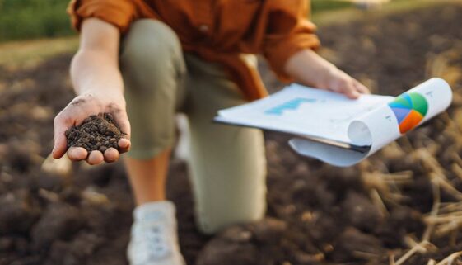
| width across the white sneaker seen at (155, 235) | 0.10 m. |
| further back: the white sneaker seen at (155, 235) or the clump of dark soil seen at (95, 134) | The white sneaker. |
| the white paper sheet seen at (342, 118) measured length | 0.32 m. |
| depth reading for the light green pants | 1.58 m. |
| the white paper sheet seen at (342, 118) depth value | 1.32 m. |
